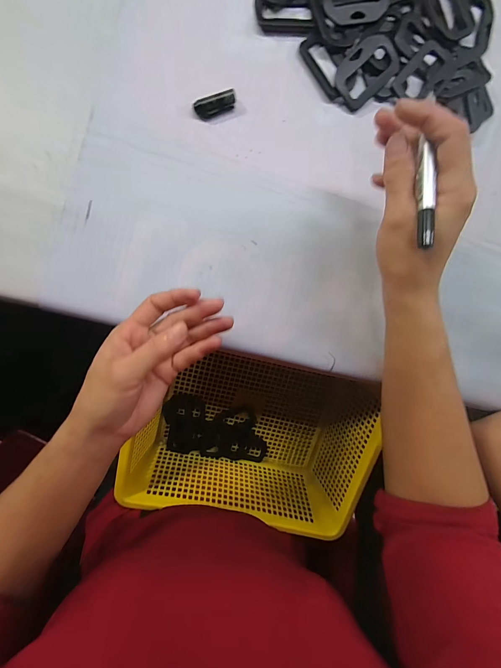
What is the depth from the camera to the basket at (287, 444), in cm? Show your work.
Edge pixels: (122, 445), (365, 486)
True size across the line of sight: about 34.6 cm
Size in pixels = sqrt((365 - 122)^2 + (486 - 445)^2) = 246 px
Focal length: about 300 px
Distance from the camera = focal length * true size / size in pixels = 300 * 34.6 / 246 = 42.2 cm
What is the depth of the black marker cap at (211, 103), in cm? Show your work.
Edge pixels: (194, 113), (236, 98)
True size across the line of sight: about 4.1 cm
Size in pixels = sqrt((236 - 194)^2 + (113 - 98)^2) = 45 px
Distance from the camera = focal length * true size / size in pixels = 300 * 4.1 / 45 = 27.3 cm
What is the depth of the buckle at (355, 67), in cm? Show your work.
Edge pixels: (339, 93), (393, 45)
True size across the line of sight: about 6.9 cm
Size in pixels = sqrt((393 - 339)^2 + (93 - 45)^2) = 72 px
Distance from the camera = focal length * true size / size in pixels = 300 * 6.9 / 72 = 28.8 cm
